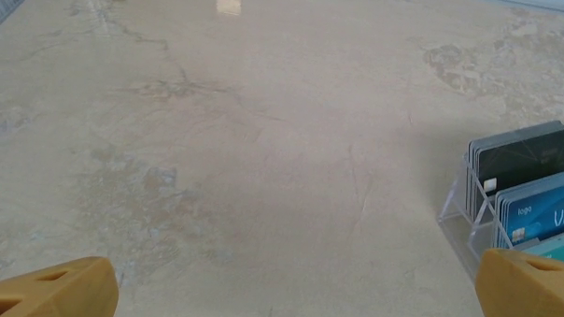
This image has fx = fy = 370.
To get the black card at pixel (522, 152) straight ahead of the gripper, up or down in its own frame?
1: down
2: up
1
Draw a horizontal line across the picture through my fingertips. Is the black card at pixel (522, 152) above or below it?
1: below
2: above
2
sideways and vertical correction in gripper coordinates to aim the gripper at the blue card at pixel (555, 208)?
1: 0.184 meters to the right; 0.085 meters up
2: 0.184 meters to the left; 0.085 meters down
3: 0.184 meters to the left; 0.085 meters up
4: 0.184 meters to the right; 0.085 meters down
4
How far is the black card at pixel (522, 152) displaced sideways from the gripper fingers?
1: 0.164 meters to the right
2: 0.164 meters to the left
1
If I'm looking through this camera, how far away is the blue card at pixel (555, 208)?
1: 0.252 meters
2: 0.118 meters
1
